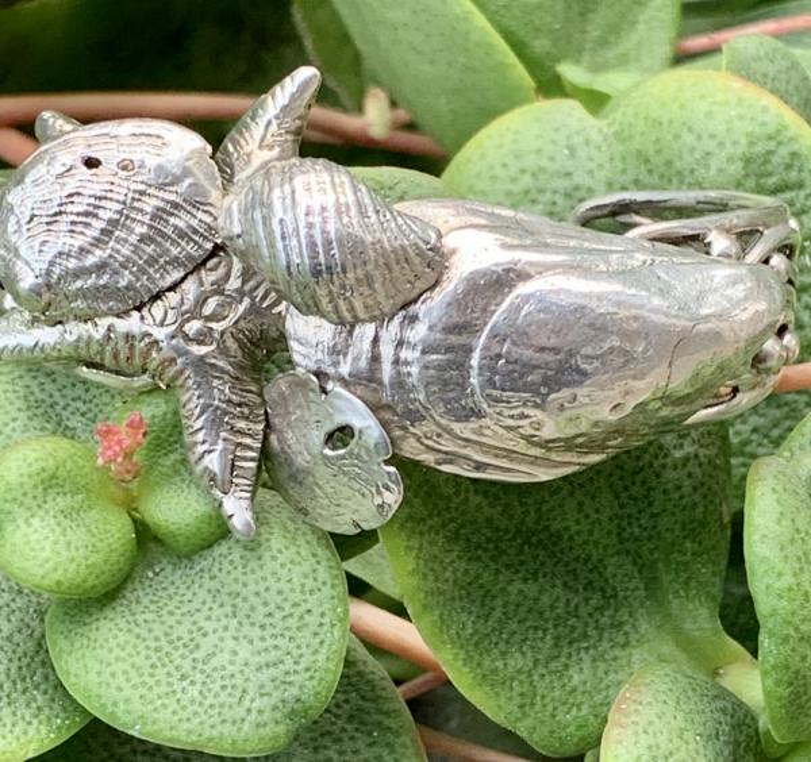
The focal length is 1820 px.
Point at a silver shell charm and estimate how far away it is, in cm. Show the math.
Pixel: (561, 339)
Endpoints: (298, 364), (788, 303)
Size in pixels = sqrt((788 - 298)^2 + (364 - 303)^2) = 494 px
Physical size ≈ 2.5 cm
Distance = focal length * physical size / size in pixels = 1820 * 2.5 / 494 = 9.2 cm
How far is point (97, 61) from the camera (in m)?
0.148
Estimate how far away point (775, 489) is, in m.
0.096
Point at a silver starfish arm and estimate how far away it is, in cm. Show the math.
Pixel: (223, 431)
Endpoints: (210, 356), (243, 537)
Size in pixels = sqrt((243 - 210)^2 + (537 - 356)^2) = 184 px
Physical size ≈ 1.0 cm
Distance = focal length * physical size / size in pixels = 1820 * 1.0 / 184 = 9.9 cm
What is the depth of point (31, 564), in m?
0.099
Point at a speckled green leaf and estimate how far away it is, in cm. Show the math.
Pixel: (568, 582)
Endpoints: (416, 623), (727, 537)
Size in pixels = sqrt((727 - 416)^2 + (623 - 537)^2) = 323 px
Physical size ≈ 1.9 cm
Distance = focal length * physical size / size in pixels = 1820 * 1.9 / 323 = 10.7 cm
